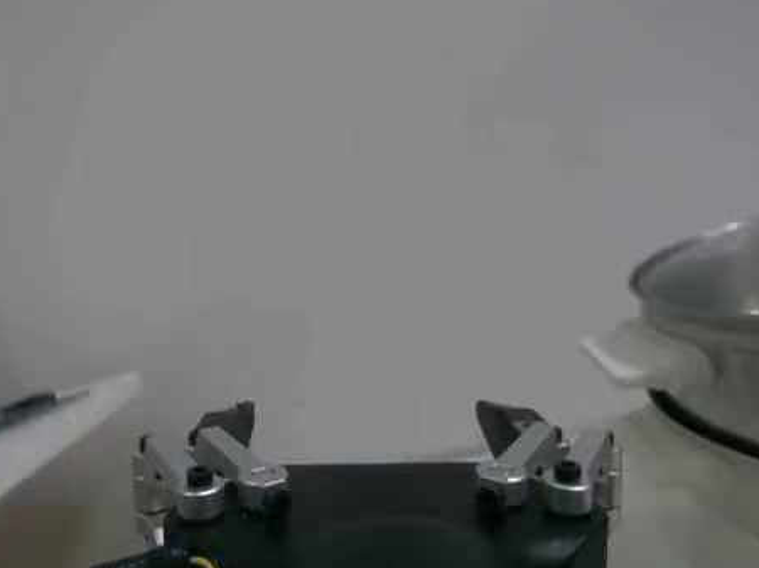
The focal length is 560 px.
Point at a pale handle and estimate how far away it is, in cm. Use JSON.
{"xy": [645, 359], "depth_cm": 30.0}
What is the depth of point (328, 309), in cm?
65.0
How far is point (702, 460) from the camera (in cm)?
29.2
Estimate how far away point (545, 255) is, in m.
0.609
